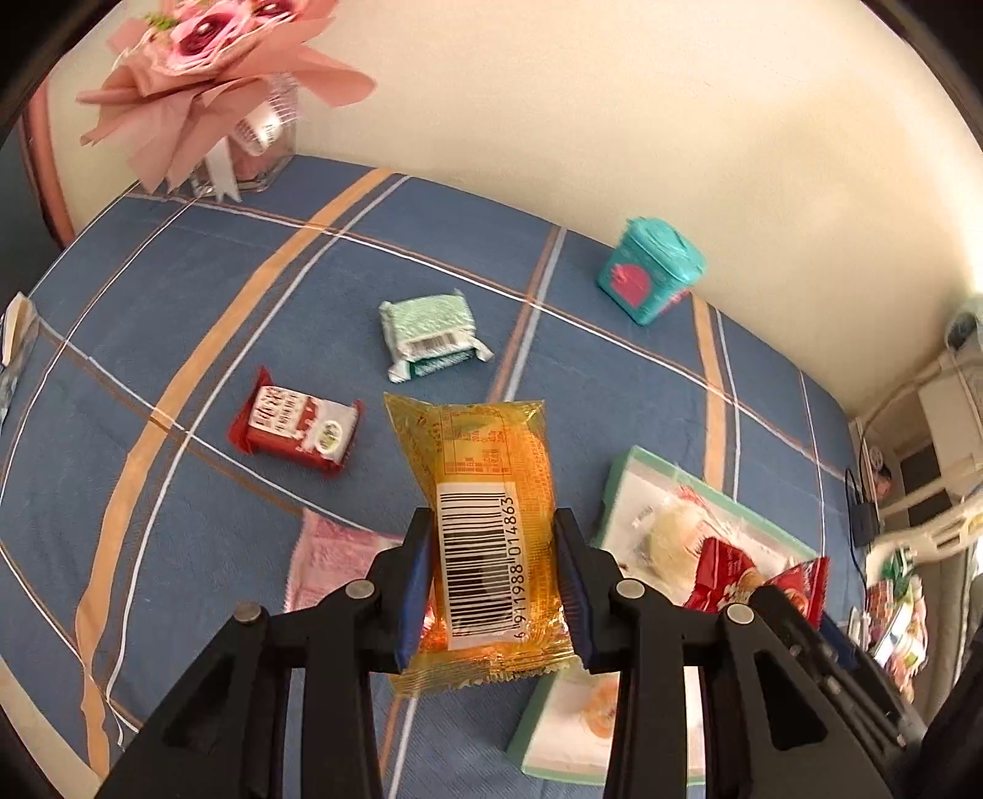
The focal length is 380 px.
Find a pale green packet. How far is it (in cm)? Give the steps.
Position in the image: (428, 334)
Endpoints: (386, 343), (475, 330)
Apparent span = sqrt((475 - 386)^2 + (343 - 330)^2) = 90 px
True span ≈ 6.4 cm
Depth = focal length * true span / apparent span = 380 * 6.4 / 90 = 27.0 cm
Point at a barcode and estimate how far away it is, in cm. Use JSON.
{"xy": [483, 553], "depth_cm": 10.0}
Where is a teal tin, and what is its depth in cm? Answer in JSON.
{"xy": [653, 265], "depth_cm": 30.4}
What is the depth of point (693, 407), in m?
0.325
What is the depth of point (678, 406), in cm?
32.0
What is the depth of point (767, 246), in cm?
35.8
